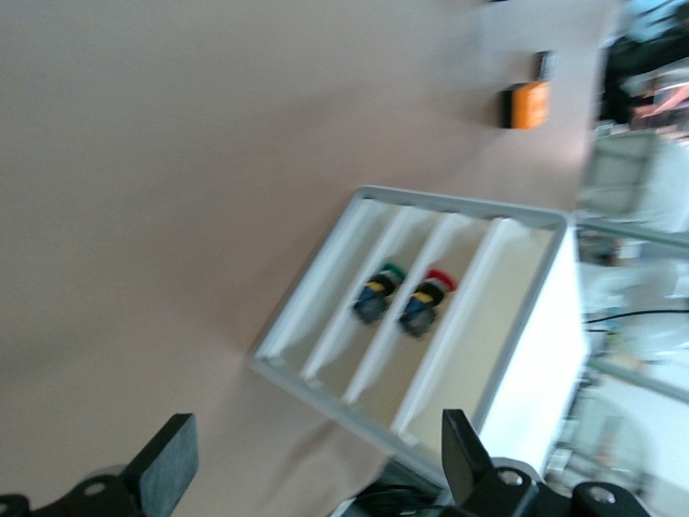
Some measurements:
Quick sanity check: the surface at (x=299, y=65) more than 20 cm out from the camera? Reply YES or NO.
YES
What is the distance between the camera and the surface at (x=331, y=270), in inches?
22.1 in
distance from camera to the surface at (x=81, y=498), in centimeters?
10.0 cm
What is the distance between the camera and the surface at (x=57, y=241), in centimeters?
34.2 cm
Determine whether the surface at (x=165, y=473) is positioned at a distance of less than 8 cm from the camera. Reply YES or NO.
NO
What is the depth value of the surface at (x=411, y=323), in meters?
0.455 m
